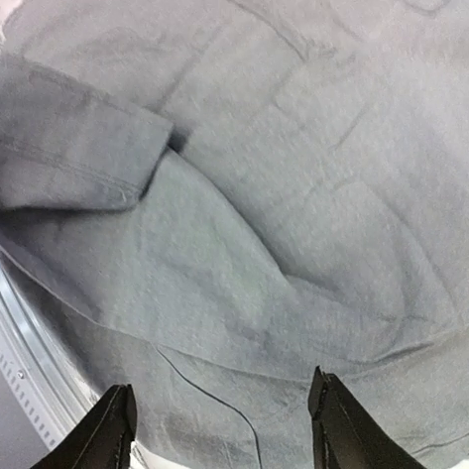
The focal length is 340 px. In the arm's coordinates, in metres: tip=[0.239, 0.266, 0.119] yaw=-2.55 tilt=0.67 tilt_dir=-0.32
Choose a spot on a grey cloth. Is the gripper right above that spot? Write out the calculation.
Grey cloth: pixel (336, 221)
Spot straight below the gripper: (288, 333)
Offset right in the picture ≈ 0.026 m
Offset up in the picture ≈ 0.060 m
Picture right, in the arm's axes = (cos(yaw), sin(yaw)) = (cos(-2.55), sin(-2.55)) = (-0.830, -0.558)
Picture up, in the arm's axes = (-sin(yaw), cos(yaw)) = (0.558, -0.830)
Move = offset right · picture right + offset up · picture up = 0.026 · (-0.830, -0.558) + 0.060 · (0.558, -0.830) = (0.012, -0.064) m
Goal = tip + move = (0.239, 0.266) + (0.012, -0.064) = (0.251, 0.202) m
Distance to move = √(0.012² + (-0.064)²) = 0.065 m
Lined up (within 0.02 m)? 0.065 ≥ 0.02, so no
